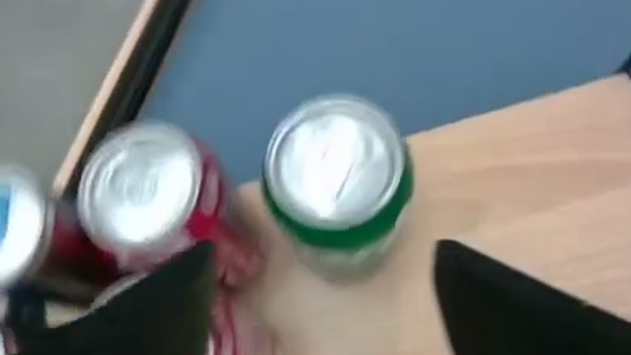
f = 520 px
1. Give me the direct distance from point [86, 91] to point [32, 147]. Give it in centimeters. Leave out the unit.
21.6
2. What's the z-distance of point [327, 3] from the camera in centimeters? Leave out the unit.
44.1
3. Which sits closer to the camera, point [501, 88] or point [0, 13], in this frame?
point [501, 88]
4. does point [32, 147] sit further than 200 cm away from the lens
No
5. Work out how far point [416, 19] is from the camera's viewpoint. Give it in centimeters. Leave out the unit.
42.5
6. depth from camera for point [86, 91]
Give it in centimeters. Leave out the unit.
142.8
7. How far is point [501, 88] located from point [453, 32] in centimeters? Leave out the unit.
6.0
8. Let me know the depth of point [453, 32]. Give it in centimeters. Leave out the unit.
41.6
